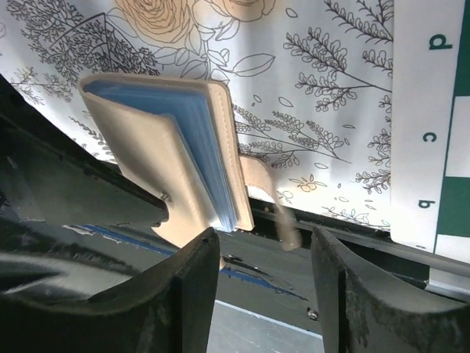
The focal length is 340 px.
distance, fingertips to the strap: 1.8 inches
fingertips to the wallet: 2.9 inches
